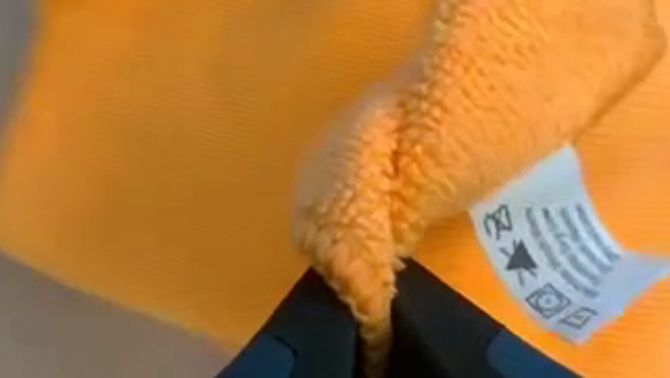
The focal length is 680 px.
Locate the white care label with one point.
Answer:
(560, 260)

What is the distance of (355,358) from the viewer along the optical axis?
0.074 meters

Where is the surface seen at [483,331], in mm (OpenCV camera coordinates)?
(16, 15, 76)

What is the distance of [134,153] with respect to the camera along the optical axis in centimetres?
20.6

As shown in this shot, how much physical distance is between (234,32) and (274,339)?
14.9 centimetres

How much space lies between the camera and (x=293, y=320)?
0.255 feet

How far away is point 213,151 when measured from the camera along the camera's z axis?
201 mm

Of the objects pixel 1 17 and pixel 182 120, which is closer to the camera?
pixel 182 120

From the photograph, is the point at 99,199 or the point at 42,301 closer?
the point at 99,199

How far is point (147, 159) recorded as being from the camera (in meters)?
0.205

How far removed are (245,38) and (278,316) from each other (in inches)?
5.53

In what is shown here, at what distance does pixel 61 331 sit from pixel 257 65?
0.406ft

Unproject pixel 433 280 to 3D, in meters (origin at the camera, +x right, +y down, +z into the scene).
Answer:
(0.013, 0.012, 0.091)

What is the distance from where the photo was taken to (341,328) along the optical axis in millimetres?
76

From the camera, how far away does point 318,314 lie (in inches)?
3.12

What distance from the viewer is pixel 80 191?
0.686 feet

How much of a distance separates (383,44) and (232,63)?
46mm

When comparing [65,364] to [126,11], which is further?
[65,364]
